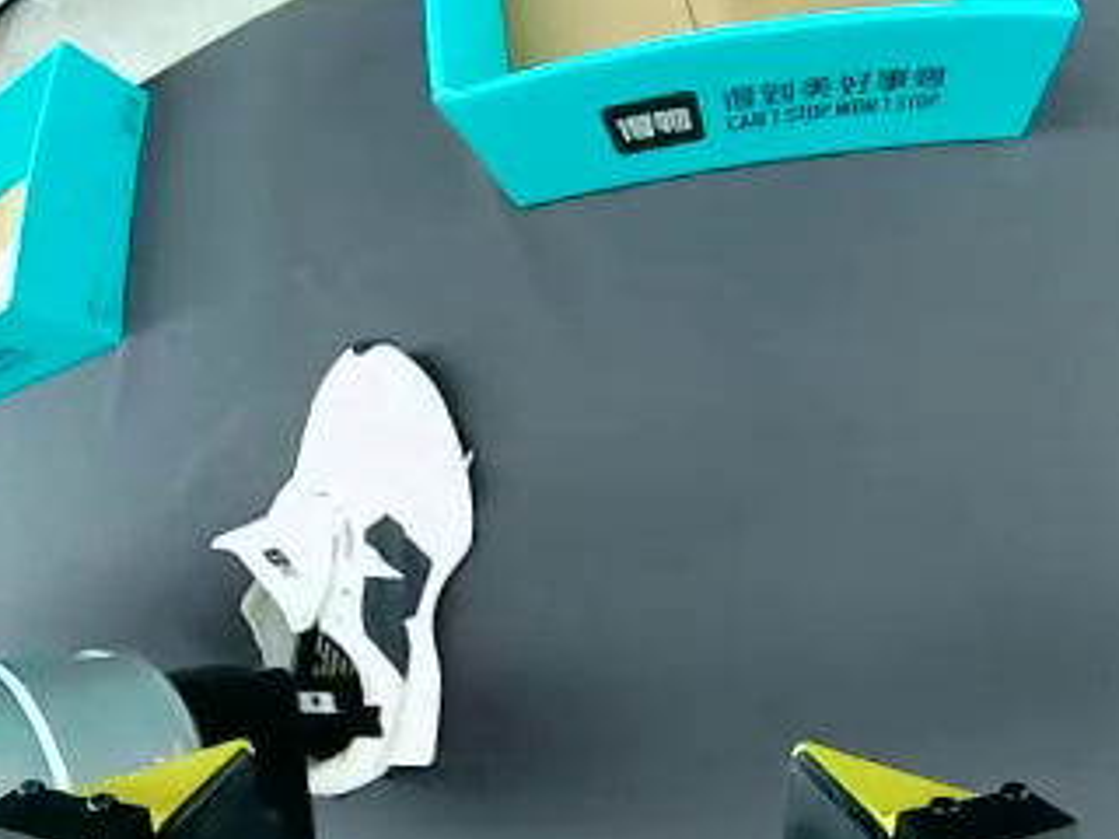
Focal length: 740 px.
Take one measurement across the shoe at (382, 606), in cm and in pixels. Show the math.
Actual span ≈ 22.6 cm
Endpoints: (308, 421), (435, 739)
Span in pixels = √((435 − 308)² + (739 − 421)²) = 342 px
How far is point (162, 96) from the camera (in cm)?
63.6
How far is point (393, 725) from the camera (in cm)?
45.3
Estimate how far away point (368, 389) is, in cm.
45.6
